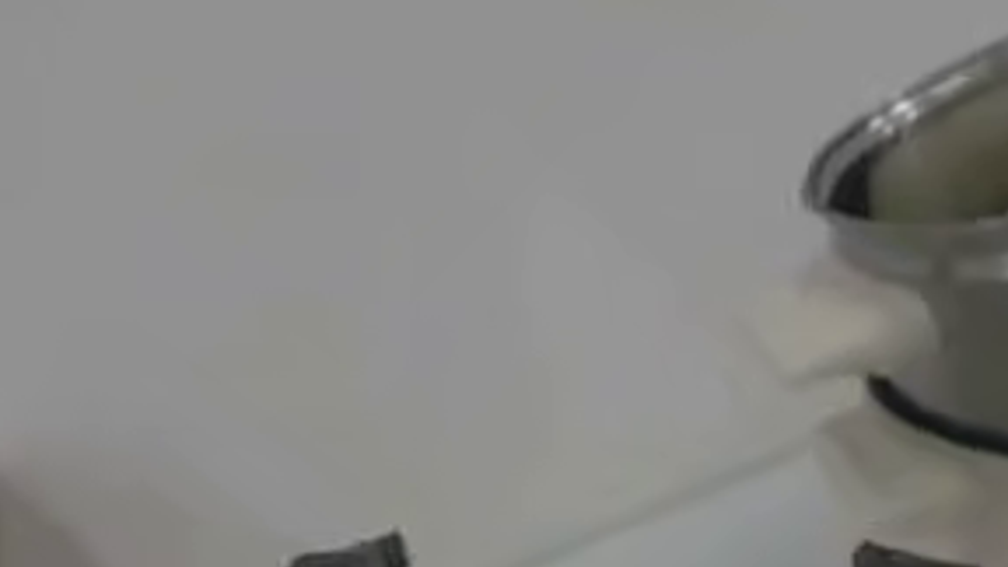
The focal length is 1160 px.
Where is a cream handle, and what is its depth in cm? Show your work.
Position in the image: (838, 323)
Edges: (769, 359), (907, 291)
Apparent size = sqrt((907 - 769)^2 + (359 - 291)^2) = 154 px
Physical size: about 4.7 cm
Distance from the camera = focal length * physical size / apparent size = 1160 * 4.7 / 154 = 35.4 cm
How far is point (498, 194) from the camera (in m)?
0.659
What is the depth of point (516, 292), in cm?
67.1
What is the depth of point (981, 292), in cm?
31.2
